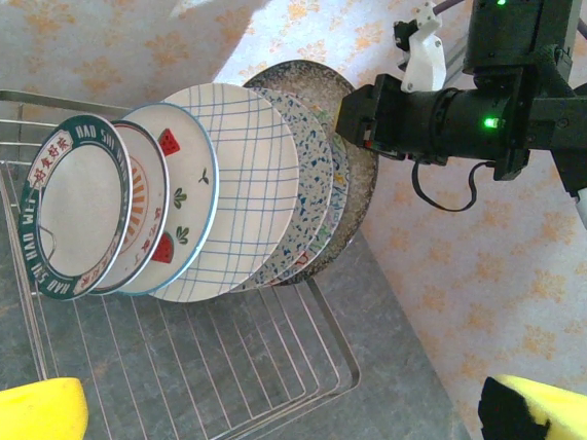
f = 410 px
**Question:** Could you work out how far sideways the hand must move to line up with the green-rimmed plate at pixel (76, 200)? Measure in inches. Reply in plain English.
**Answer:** Seen from the wrist camera, the green-rimmed plate at pixel (76, 200) is offset from the fingertips by 8.2 in left.

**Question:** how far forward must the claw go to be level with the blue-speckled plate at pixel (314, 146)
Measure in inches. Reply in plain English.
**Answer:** Projected onto the approach axis, the distance from the fingertips to the blue-speckled plate at pixel (314, 146) comes to 15.1 in.

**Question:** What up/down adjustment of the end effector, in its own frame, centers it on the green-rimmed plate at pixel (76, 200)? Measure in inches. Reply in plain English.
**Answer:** In gripper coordinates, the vertical correction needed to align with the green-rimmed plate at pixel (76, 200) is 2.5 in down.

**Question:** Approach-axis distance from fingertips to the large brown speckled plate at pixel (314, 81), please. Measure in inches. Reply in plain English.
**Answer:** Counting only the direction the gripper points, the large brown speckled plate at pixel (314, 81) is ahead of the jaw tips by 17.4 in.

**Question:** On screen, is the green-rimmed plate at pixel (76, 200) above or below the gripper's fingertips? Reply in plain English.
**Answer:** The green-rimmed plate at pixel (76, 200) appears above the gripper's fingertips in the 2D image.

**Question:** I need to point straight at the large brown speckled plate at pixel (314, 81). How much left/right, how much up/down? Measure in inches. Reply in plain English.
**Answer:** Lining up the fingers on the large brown speckled plate at pixel (314, 81) means moving them 1.5 in right and 1.6 in up.

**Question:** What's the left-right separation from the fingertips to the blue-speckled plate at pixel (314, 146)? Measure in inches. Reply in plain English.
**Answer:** The horizontal offset in the image from the tool tip to the blue-speckled plate at pixel (314, 146) is 1.4 in right.

